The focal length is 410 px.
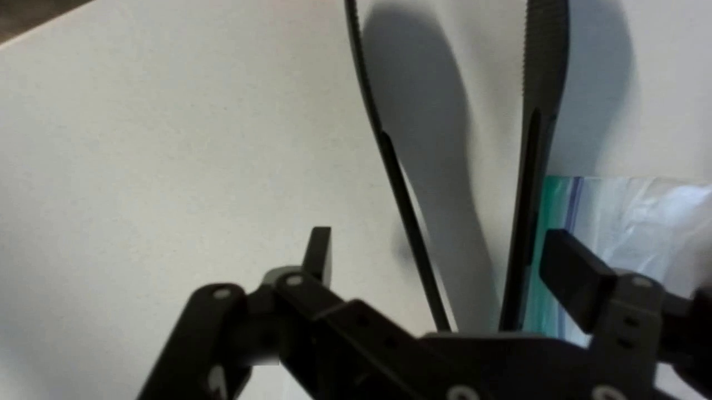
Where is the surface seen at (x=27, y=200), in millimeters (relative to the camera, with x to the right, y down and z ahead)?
(-140, 0, 173)

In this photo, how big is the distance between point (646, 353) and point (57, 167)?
8.16 inches

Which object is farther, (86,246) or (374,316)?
(86,246)

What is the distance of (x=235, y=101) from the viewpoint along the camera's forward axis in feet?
0.539

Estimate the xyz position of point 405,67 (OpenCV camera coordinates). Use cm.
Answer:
(1.9, -5.4, 16.3)

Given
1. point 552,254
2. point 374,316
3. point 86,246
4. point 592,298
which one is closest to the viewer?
point 374,316

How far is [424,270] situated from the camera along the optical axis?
0.618 feet

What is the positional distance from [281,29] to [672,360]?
16.7cm

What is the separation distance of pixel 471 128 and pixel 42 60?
172 millimetres

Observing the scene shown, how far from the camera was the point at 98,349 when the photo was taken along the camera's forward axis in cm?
19.6

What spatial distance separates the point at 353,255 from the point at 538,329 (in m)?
0.101

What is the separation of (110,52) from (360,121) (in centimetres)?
10.0

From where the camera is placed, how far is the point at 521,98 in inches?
6.65

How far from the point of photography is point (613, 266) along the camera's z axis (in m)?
0.194

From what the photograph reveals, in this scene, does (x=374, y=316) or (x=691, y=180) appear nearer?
(x=374, y=316)

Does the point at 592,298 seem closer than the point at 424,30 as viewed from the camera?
Yes

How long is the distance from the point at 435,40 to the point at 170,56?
0.339 ft

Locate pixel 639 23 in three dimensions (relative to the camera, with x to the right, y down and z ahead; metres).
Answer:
(0.112, -0.071, 0.163)

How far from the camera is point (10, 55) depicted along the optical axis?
15.8cm

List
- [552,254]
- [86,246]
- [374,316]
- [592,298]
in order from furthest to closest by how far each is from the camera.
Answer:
1. [86,246]
2. [552,254]
3. [592,298]
4. [374,316]

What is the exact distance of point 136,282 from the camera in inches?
7.33

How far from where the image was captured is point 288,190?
0.578ft

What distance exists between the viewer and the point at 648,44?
16.5 cm
